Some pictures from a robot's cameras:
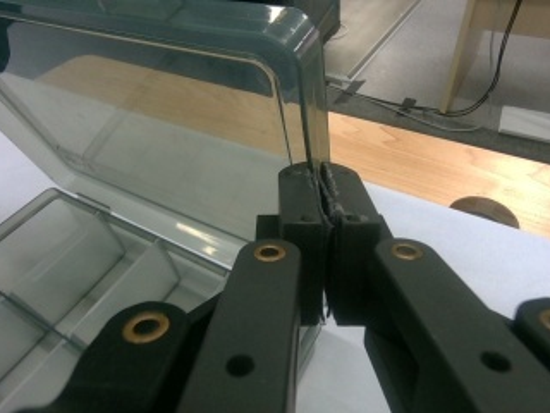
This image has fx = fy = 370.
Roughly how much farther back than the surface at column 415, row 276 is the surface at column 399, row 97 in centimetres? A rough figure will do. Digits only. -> 155
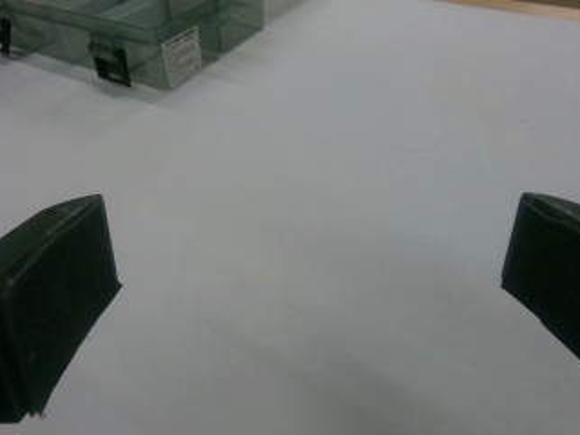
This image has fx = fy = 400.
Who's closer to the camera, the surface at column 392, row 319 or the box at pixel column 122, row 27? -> surface at column 392, row 319
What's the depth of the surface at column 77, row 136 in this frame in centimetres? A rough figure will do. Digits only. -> 23
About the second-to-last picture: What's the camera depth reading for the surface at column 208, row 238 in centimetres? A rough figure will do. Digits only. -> 20
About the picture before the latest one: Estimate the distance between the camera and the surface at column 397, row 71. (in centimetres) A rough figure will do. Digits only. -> 177
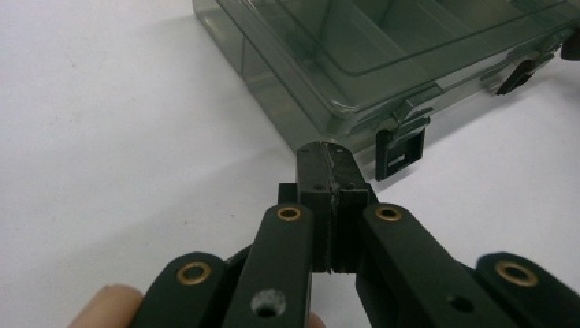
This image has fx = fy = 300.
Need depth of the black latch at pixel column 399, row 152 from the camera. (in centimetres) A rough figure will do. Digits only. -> 13
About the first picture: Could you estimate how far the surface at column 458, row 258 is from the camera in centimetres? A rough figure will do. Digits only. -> 23
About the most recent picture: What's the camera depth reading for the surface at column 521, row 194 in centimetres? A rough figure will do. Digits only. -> 15
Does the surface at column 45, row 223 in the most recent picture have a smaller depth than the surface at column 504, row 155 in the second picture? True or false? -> True
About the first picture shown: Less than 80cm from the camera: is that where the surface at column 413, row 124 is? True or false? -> False
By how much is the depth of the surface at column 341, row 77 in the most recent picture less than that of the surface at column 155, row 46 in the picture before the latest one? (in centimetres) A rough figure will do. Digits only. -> 8
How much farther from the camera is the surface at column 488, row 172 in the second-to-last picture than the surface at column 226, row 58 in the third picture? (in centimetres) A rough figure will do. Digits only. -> 4
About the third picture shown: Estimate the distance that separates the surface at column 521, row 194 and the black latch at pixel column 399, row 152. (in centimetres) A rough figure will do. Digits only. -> 8
